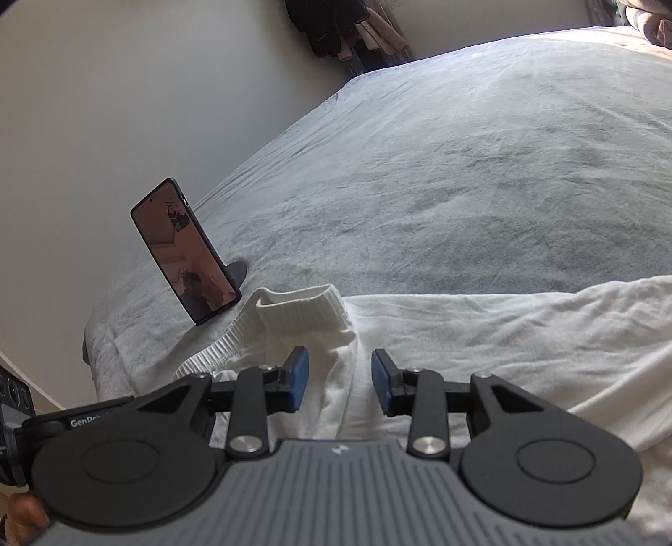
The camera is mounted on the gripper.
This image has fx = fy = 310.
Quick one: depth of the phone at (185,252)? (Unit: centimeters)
Close to 32.6 centimeters.
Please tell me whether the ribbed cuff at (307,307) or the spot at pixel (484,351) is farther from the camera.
The ribbed cuff at (307,307) sits farther back.
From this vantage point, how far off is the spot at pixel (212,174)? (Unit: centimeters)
It's about 155.0 centimeters away.
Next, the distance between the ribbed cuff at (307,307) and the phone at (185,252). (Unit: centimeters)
It's about 21.8 centimeters.
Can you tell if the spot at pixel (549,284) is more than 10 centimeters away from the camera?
yes
